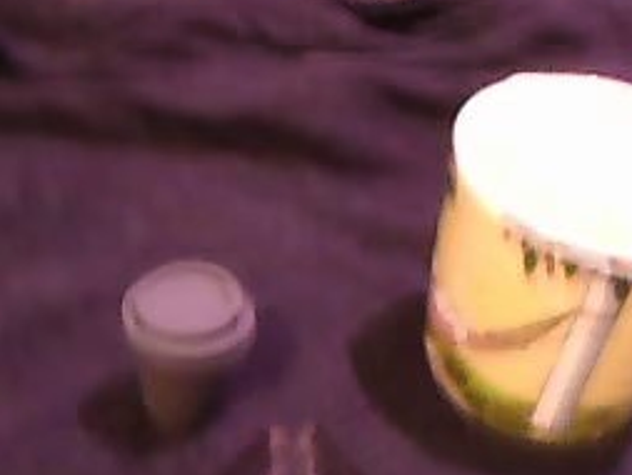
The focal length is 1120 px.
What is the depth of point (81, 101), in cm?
42.9
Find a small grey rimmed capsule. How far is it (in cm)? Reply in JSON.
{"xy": [191, 336], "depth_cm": 29.9}
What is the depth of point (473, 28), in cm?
46.6
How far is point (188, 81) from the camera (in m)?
0.442
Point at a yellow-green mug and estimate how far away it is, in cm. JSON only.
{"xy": [593, 258], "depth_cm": 27.9}
